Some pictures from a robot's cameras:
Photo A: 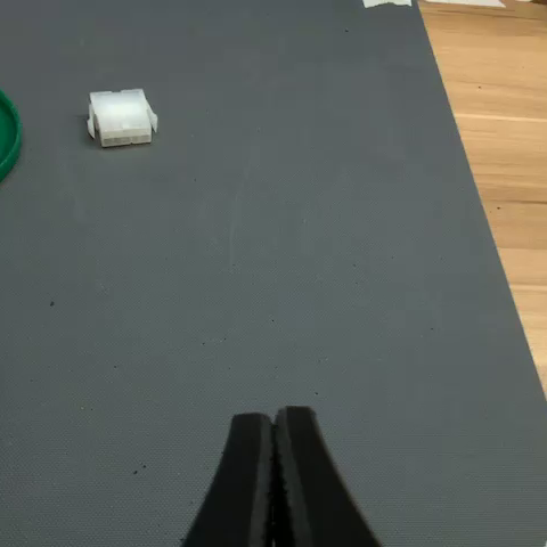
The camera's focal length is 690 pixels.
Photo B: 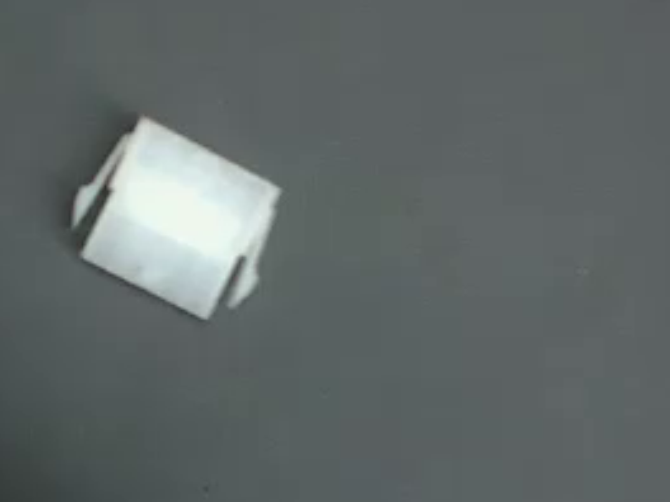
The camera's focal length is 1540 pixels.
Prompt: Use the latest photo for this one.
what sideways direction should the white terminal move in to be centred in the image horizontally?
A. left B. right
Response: B

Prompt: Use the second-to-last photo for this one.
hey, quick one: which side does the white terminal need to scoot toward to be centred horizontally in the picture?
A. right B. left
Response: A

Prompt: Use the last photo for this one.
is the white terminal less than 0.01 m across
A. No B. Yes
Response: A

